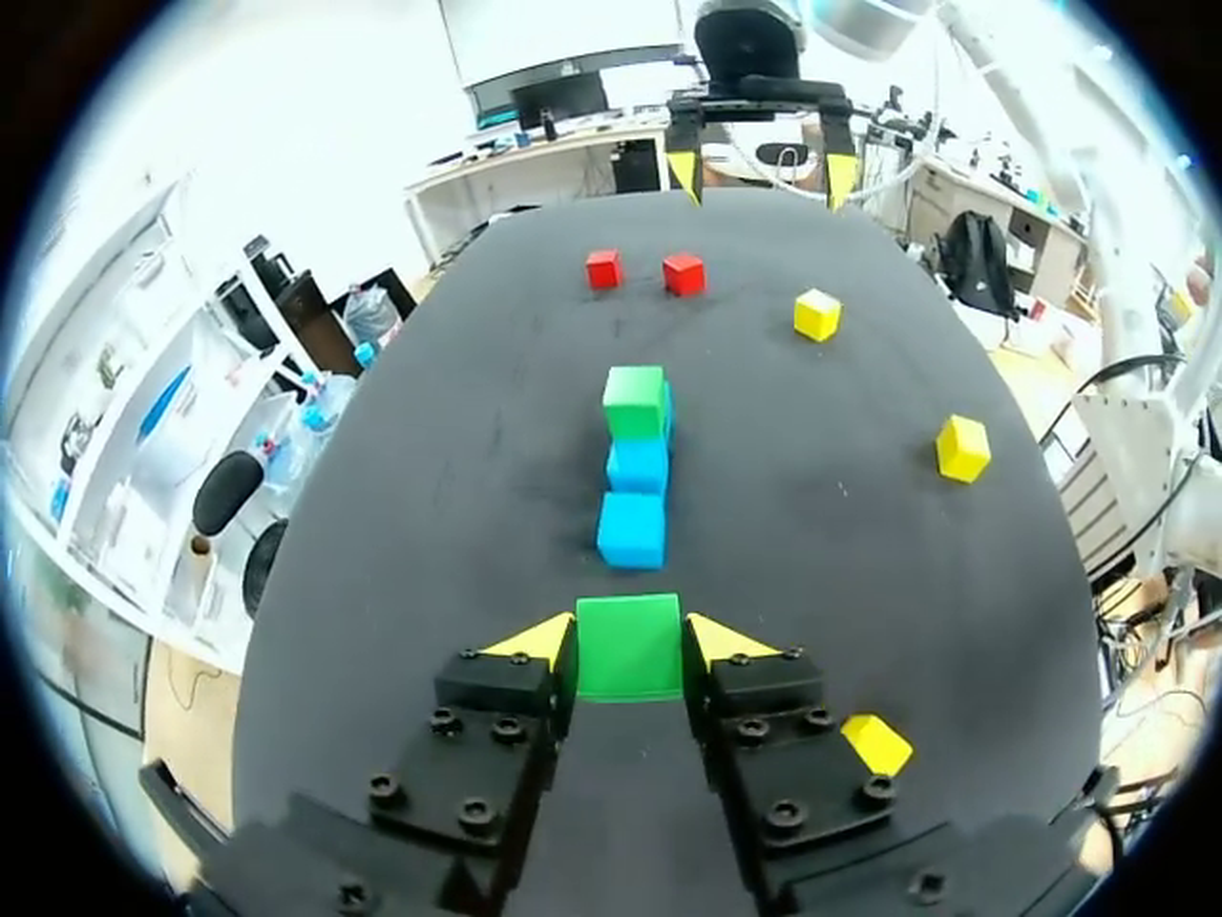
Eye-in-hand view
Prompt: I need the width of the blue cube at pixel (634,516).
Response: around 33 mm

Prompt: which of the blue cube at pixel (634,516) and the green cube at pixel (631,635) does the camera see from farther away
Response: the blue cube

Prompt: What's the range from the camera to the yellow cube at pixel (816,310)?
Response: around 290 mm

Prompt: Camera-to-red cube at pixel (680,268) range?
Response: around 351 mm

